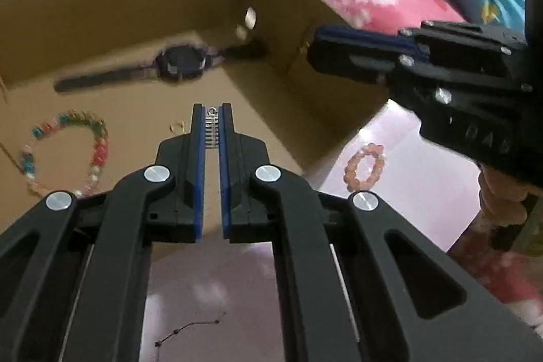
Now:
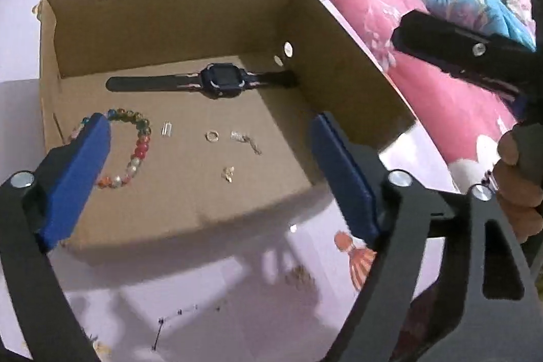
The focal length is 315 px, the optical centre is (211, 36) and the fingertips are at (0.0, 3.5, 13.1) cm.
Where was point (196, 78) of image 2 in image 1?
[152, 66]
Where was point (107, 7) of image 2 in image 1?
[39, 1]
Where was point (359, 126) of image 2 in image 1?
[339, 95]
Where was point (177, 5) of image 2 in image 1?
out of view
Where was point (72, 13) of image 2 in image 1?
[3, 13]
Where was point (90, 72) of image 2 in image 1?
[36, 76]
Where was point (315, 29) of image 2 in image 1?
out of view
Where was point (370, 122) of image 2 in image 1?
[352, 91]
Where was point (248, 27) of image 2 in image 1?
[201, 0]
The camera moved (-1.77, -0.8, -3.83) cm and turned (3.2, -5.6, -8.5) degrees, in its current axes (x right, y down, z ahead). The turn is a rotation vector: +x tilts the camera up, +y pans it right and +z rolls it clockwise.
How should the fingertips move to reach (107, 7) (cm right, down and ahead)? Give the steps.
Same point in image 1: (39, 1)
Lens distortion: too large to triangulate
Depth by eye: about 28.7 cm
Right of the camera: about -10.0 cm
Down from the camera: about -2.8 cm
Offset = (right, down, depth) - fingertips = (-10.0, -2.8, 28.7) - (0.0, 3.5, 13.1) = (-10.0, -6.3, 15.6) cm
Between the fingers? no
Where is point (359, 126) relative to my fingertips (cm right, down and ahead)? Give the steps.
Same point in image 1: (339, 95)
Lens distortion: too large to triangulate
Depth by eye: about 29.9 cm
Right of the camera: about 15.7 cm
Down from the camera: about 9.5 cm
Offset = (right, down, depth) - fingertips = (15.7, 9.5, 29.9) - (0.0, 3.5, 13.1) = (15.7, 6.0, 16.8) cm
Between the fingers? no
